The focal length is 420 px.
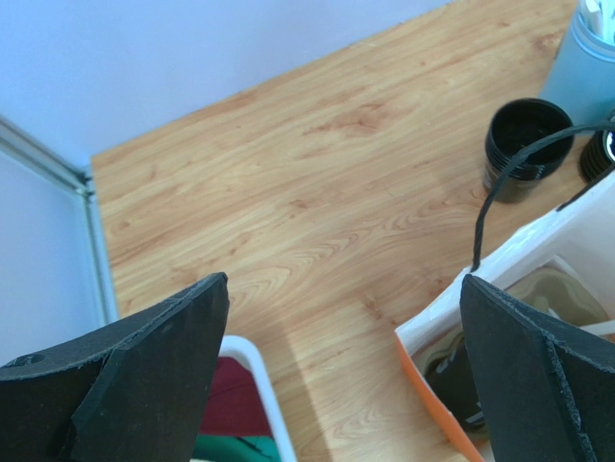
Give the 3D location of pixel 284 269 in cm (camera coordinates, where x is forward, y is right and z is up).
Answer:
(56.8, -3.0, -5.2)

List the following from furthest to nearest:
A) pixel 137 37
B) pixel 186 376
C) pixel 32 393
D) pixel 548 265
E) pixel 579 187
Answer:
pixel 137 37 > pixel 579 187 > pixel 548 265 > pixel 186 376 > pixel 32 393

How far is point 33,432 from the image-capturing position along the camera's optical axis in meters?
0.061

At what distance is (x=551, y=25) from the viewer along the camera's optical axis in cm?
62.2

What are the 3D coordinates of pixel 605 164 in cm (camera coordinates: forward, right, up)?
(45.9, 35.2, 7.9)

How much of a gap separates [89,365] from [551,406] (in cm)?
8.7

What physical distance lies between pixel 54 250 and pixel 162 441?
624 millimetres

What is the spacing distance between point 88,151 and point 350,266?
0.475m

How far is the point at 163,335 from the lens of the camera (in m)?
0.100

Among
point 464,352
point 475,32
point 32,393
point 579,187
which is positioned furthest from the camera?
point 475,32

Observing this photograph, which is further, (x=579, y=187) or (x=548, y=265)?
(x=579, y=187)

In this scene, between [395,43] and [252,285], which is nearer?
[252,285]

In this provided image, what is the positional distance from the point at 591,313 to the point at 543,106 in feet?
0.772

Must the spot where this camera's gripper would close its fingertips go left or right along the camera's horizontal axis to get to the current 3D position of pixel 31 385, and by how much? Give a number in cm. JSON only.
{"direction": "left", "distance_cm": 5.1}

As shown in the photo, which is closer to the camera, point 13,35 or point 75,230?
point 13,35

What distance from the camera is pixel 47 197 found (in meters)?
0.663

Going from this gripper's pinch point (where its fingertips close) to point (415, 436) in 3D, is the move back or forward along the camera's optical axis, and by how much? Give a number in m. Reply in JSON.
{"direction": "forward", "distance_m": 0.308}

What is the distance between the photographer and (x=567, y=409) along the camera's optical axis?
0.072m

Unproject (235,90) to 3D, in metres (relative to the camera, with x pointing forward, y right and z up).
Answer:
(0.700, -0.117, 0.231)

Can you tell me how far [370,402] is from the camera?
18.91 inches

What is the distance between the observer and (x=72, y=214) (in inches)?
27.67

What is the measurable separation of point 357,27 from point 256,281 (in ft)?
1.432

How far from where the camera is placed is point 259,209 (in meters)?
0.611

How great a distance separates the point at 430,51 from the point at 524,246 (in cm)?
47.9

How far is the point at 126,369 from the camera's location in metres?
0.083

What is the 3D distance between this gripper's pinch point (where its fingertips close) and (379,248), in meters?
0.408

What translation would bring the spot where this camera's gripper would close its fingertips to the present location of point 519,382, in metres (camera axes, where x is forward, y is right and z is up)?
(-0.055, 0.037, -0.015)
